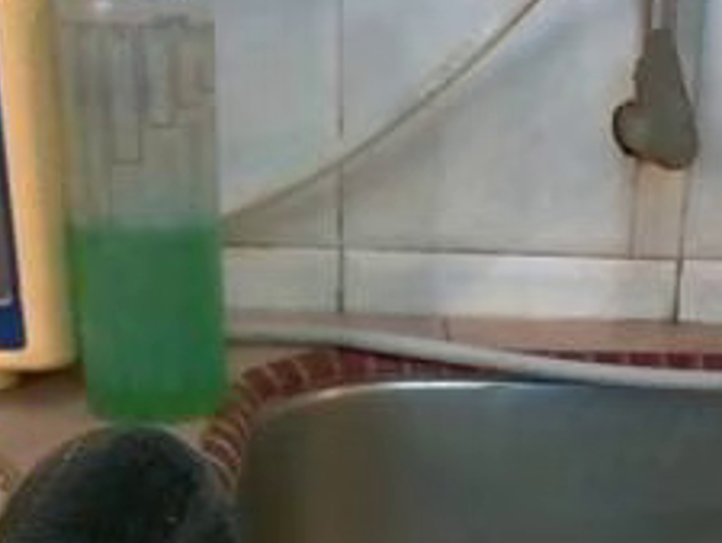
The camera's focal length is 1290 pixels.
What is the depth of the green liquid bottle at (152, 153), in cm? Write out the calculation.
Actual size: about 5.6 cm
Edge pixels: (68, 157), (215, 151)
Size in the image = sqrt((215 - 68)^2 + (157 - 151)^2) = 147 px
Distance = focal length * actual size / size in the image = 1290 * 5.6 / 147 = 49.1 cm
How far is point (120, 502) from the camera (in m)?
0.086
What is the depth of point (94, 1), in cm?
48.1
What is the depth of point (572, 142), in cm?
69.6
